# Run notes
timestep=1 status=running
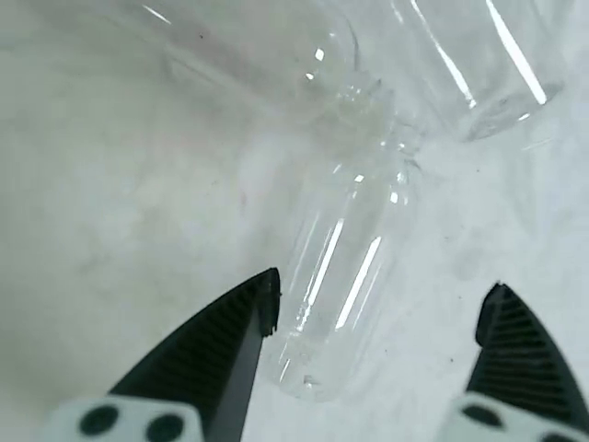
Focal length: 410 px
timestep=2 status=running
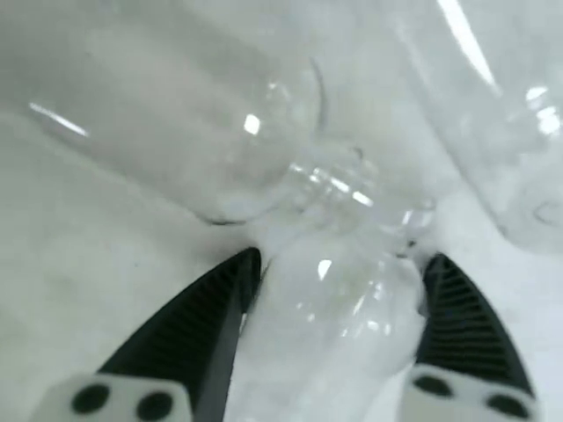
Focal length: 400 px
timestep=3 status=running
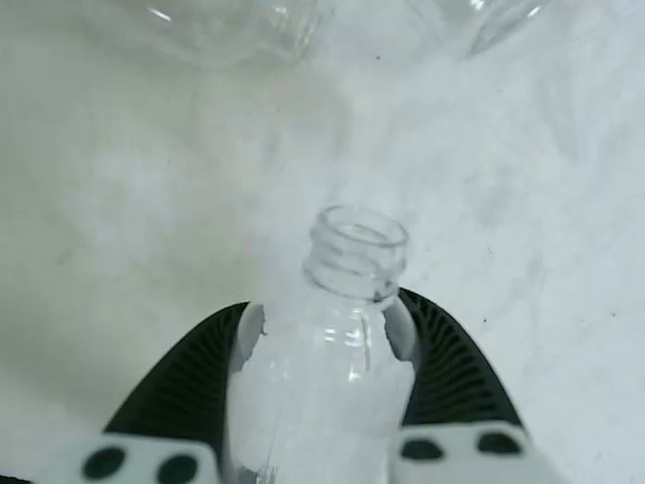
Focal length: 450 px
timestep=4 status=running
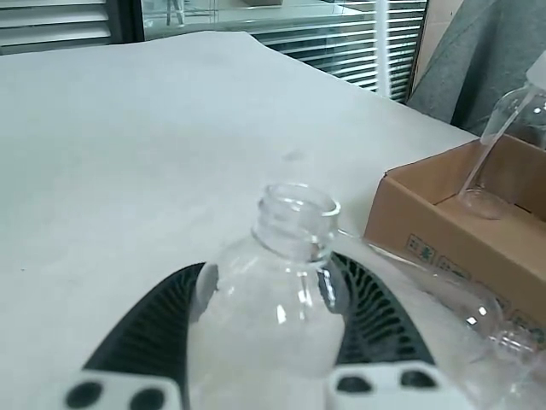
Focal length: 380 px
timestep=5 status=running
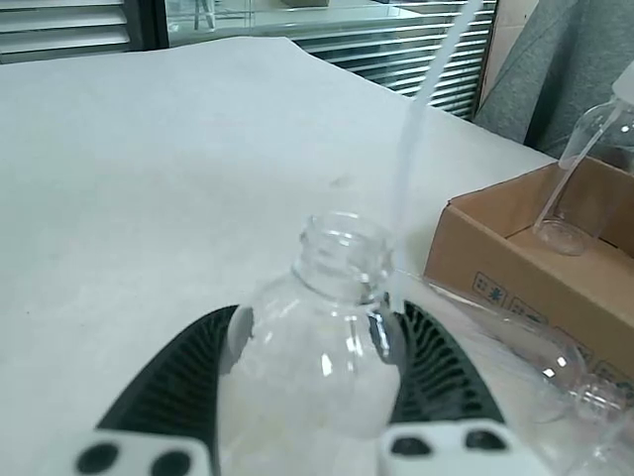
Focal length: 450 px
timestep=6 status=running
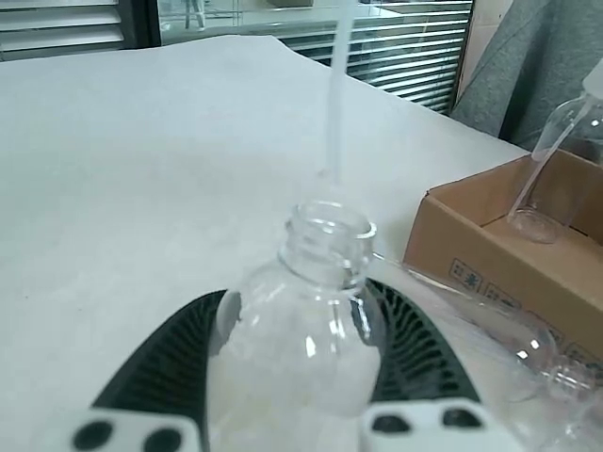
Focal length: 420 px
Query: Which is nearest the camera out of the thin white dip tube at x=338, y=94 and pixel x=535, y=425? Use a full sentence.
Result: When the thin white dip tube at x=338, y=94 and pixel x=535, y=425 are compared by distance to the camera, the closer is pixel x=535, y=425.
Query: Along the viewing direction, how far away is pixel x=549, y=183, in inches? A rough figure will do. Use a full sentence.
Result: From the viewpoint of this photo, pixel x=549, y=183 is 13 inches away.
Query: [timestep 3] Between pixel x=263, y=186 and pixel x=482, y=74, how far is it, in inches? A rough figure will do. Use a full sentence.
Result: The vector from pixel x=482, y=74 to pixel x=263, y=186 has a length of 3 inches.
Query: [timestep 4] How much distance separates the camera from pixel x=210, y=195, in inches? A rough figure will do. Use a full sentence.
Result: The estimated depth of pixel x=210, y=195 from the camera is 13 inches.
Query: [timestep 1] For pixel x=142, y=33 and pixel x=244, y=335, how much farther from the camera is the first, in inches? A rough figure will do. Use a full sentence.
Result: The distance from the camera to pixel x=142, y=33 exceeds that to pixel x=244, y=335 by 2 inches.
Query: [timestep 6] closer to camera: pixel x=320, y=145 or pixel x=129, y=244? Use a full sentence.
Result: Measured from the camera, the closer of pixel x=320, y=145 and pixel x=129, y=244 is pixel x=129, y=244.
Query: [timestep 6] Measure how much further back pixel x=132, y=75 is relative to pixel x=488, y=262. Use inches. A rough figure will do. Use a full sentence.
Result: Behind pixel x=488, y=262, at a greater camera distance, sits pixel x=132, y=75, by 11 inches.
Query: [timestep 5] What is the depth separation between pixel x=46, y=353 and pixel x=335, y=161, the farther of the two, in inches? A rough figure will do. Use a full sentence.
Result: Relative to the camera, pixel x=335, y=161 is deeper than pixel x=46, y=353 by 8 inches.
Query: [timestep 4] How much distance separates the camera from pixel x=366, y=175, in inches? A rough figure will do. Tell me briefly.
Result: From the lens, pixel x=366, y=175 is about 15 inches away.
